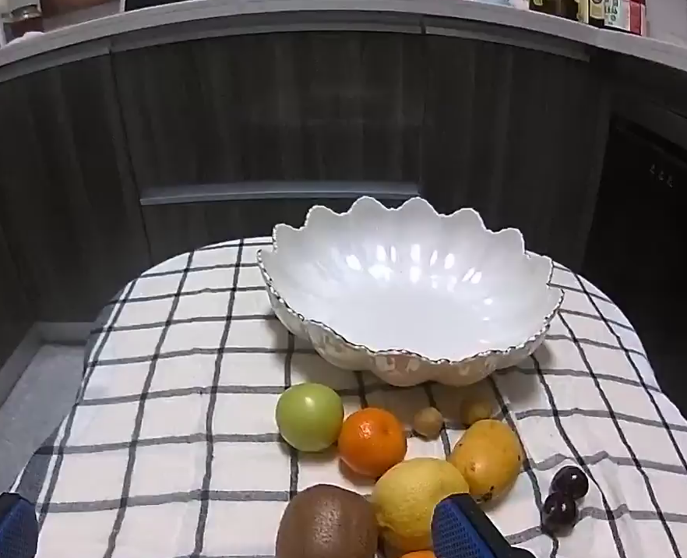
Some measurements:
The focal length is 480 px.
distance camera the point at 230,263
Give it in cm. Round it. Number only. 57
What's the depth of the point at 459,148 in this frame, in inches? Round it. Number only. 37
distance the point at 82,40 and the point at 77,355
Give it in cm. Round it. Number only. 82
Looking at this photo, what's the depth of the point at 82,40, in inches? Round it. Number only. 30
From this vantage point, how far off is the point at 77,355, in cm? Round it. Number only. 113
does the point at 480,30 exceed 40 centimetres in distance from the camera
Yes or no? Yes.
